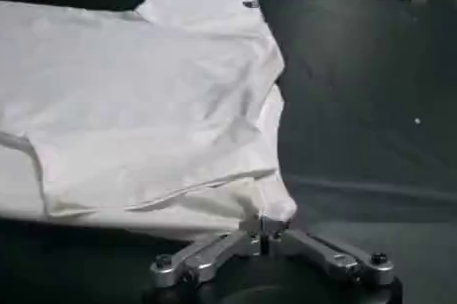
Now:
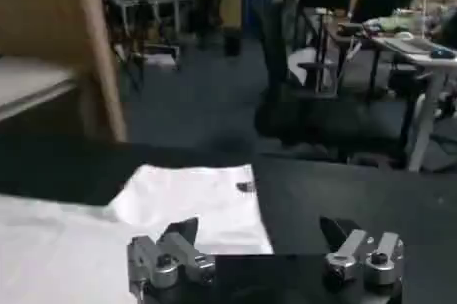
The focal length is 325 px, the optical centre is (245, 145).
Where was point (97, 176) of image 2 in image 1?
out of view
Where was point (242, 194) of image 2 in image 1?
[248, 9]
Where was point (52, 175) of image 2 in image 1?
out of view
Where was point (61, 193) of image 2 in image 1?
[89, 4]
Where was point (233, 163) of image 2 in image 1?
out of view
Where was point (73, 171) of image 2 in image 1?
out of view
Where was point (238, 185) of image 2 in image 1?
[244, 3]
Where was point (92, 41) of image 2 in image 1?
out of view
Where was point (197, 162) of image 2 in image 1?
out of view
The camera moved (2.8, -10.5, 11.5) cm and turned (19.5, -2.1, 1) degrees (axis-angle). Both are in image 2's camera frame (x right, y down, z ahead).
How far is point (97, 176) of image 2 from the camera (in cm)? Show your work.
Same point in image 1: out of view, so can't triangulate
Depth ≈ 50.4 cm
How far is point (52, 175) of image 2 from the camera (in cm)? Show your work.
Same point in image 1: out of view, so can't triangulate
Depth ≈ 50.5 cm
